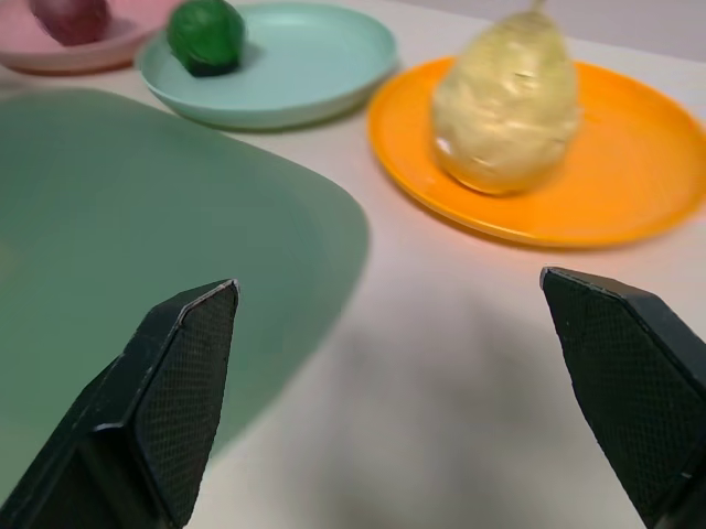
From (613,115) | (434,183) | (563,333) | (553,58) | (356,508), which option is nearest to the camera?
(563,333)

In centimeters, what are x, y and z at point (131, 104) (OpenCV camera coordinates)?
(-15.7, -11.6, 31.5)

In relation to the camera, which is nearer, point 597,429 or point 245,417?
point 597,429

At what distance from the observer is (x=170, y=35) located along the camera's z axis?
324mm

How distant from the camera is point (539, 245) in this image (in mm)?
209

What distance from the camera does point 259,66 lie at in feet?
1.14

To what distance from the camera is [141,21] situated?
0.41 m

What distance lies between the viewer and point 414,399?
0.16m

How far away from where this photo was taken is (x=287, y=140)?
28.3 cm

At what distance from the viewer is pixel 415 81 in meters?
0.31

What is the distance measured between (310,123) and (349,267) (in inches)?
5.25

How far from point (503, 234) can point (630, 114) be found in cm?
16.1

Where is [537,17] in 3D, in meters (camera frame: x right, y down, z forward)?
(0.089, -0.116, 0.203)

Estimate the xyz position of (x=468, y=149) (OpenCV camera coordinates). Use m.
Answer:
(0.060, -0.057, 0.216)

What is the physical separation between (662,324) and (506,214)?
17.0 cm

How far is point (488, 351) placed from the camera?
0.577ft

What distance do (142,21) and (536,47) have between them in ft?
1.24

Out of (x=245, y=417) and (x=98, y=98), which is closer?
(x=245, y=417)

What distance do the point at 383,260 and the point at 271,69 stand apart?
0.712 feet

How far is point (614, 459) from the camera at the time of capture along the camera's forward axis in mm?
74

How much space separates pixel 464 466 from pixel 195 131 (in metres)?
0.25

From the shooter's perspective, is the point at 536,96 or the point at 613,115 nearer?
the point at 536,96

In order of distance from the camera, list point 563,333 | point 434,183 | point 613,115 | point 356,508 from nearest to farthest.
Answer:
point 563,333, point 356,508, point 434,183, point 613,115
